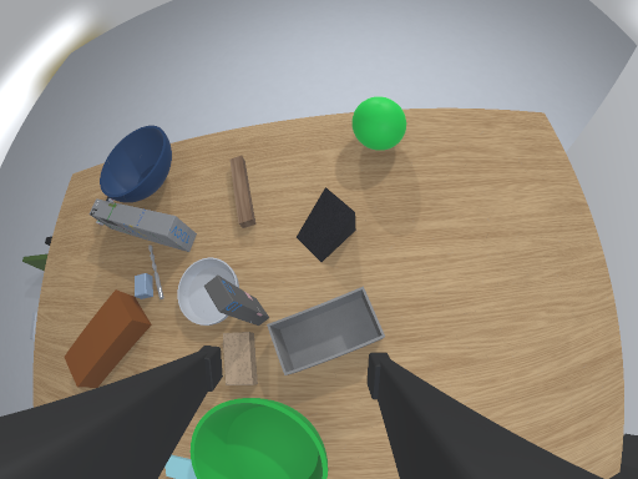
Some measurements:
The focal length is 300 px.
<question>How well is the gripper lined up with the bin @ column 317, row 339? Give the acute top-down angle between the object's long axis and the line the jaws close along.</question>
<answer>22°</answer>
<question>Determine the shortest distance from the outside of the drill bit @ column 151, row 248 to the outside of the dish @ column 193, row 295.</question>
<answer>3.3 centimeters</answer>
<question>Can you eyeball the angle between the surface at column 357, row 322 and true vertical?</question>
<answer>90°</answer>
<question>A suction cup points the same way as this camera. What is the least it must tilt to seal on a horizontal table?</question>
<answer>23°</answer>
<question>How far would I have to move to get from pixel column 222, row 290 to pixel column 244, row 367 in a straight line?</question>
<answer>10.0 centimeters</answer>
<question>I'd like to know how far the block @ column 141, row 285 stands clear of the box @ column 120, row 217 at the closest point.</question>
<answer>4.3 centimeters</answer>
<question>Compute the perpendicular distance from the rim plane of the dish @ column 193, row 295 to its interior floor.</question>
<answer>1.4 centimeters</answer>
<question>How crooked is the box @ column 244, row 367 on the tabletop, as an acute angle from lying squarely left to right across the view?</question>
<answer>84°</answer>
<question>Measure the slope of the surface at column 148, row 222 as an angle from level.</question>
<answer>1°</answer>
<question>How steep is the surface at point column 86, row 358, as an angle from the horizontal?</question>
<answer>0°</answer>
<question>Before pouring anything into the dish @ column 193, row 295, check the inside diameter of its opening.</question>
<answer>7.2 centimeters</answer>
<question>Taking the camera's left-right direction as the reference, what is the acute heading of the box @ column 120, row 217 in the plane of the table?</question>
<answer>15°</answer>
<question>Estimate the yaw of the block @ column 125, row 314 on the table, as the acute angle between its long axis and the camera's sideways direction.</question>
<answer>46°</answer>
